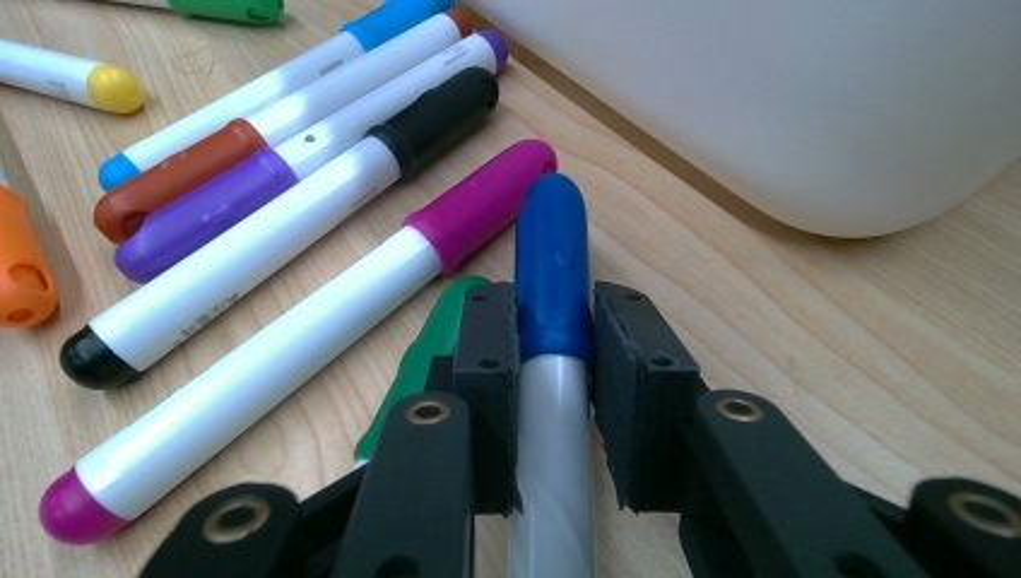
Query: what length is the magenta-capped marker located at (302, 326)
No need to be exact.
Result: About 14cm
